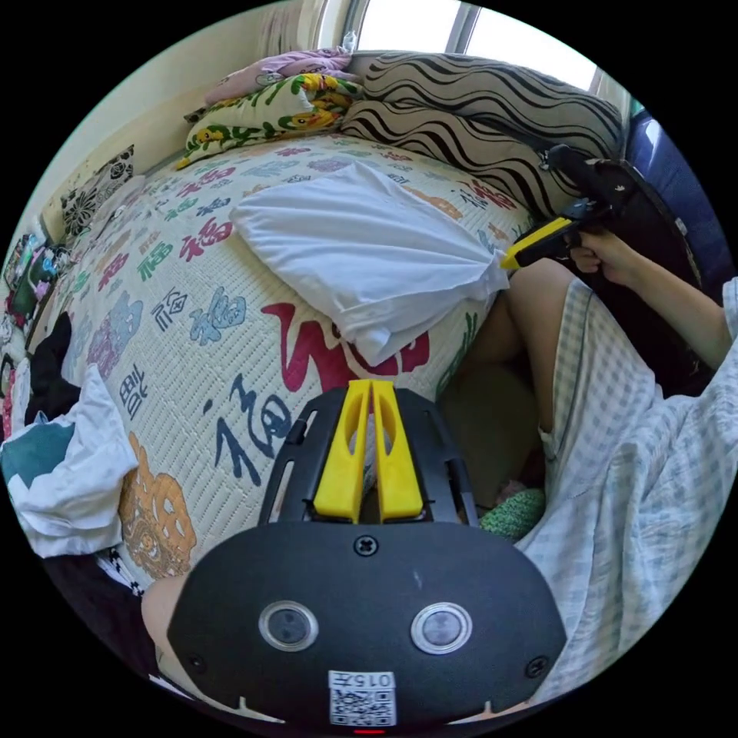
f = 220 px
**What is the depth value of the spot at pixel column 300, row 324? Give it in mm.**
Around 214 mm.

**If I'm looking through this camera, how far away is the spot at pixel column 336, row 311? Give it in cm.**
20.4 cm from the camera.

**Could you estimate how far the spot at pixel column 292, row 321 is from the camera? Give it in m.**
About 0.213 m.

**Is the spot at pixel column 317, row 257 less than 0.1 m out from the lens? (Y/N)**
N

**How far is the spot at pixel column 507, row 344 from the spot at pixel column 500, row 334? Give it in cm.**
That's roughly 2.7 cm.

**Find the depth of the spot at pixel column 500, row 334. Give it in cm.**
36.1 cm from the camera.

